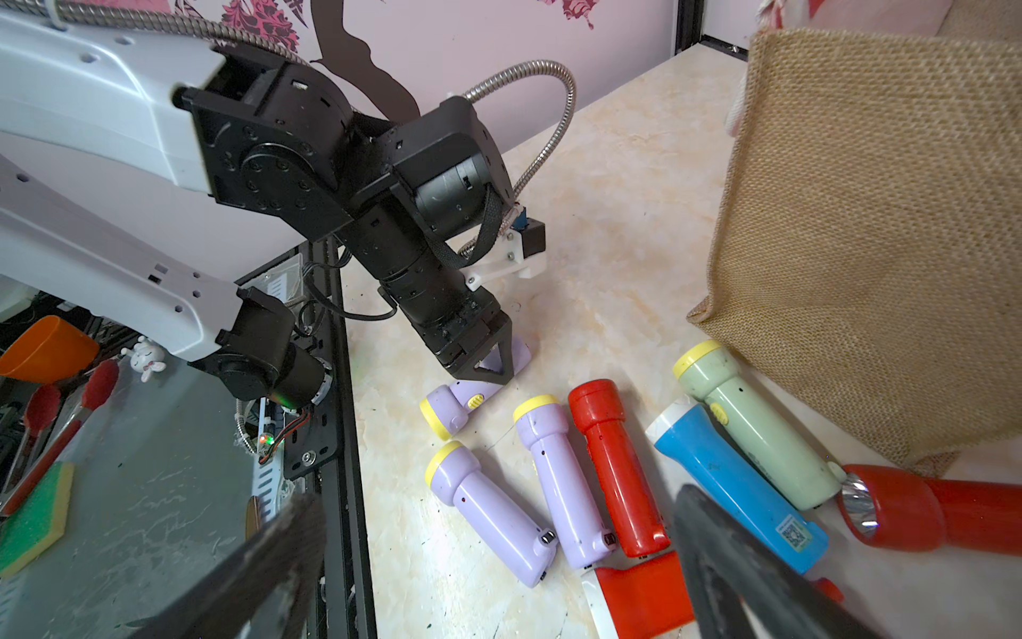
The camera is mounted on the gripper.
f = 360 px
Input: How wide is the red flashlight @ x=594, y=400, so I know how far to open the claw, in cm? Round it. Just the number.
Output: 3
